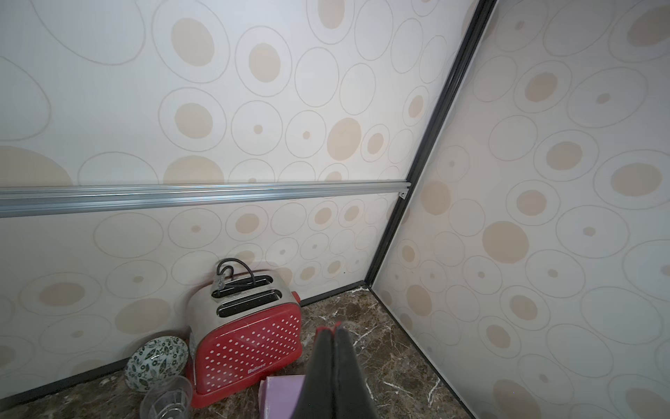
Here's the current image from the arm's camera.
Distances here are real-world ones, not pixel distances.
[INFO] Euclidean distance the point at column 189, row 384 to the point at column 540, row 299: 81.1 cm
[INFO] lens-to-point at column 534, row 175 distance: 56.1 cm
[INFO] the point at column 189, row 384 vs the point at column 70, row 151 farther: the point at column 189, row 384
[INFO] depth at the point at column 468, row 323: 71.3 cm
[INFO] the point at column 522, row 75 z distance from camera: 56.8 cm
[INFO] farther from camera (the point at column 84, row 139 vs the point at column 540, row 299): the point at column 540, row 299
